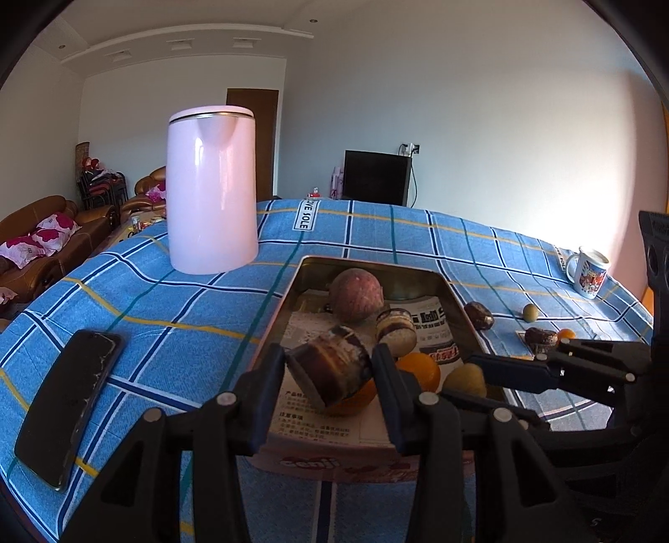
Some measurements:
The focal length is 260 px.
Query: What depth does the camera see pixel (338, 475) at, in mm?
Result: The camera is 105 mm from pixel (338, 475).
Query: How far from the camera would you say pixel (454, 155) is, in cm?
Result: Pixel (454, 155) sits about 132.2 cm away.
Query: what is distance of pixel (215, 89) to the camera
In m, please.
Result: Maybe 2.881 m.
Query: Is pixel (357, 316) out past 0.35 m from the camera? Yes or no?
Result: No
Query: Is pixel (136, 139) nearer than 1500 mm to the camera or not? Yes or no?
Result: No
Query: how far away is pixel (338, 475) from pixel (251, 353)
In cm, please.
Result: Roughly 11.9 cm in a straight line.
